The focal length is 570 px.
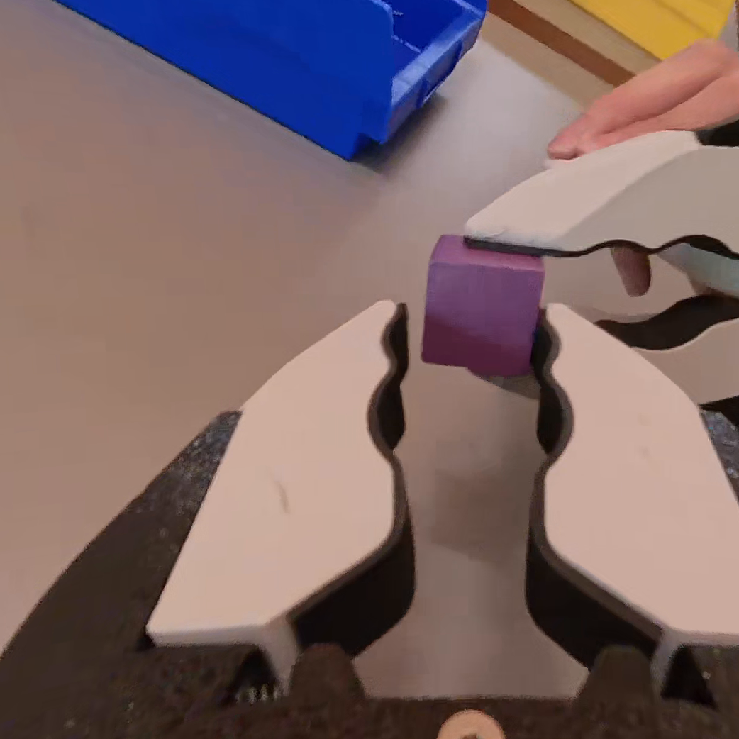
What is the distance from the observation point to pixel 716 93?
0.152 metres

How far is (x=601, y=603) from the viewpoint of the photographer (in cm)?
6.2

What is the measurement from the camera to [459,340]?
0.126 m

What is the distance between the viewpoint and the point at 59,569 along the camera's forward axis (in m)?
0.211

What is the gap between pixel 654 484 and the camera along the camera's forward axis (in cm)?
7.3

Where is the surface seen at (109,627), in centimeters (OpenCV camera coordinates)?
(-2.7, 2.8, 6.9)

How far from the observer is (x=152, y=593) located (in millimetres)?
72

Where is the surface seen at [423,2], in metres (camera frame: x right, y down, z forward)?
(0.049, -0.296, 0.455)

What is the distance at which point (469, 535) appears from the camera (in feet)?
0.810

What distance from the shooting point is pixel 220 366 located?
10.58 inches

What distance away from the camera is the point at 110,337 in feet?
0.870
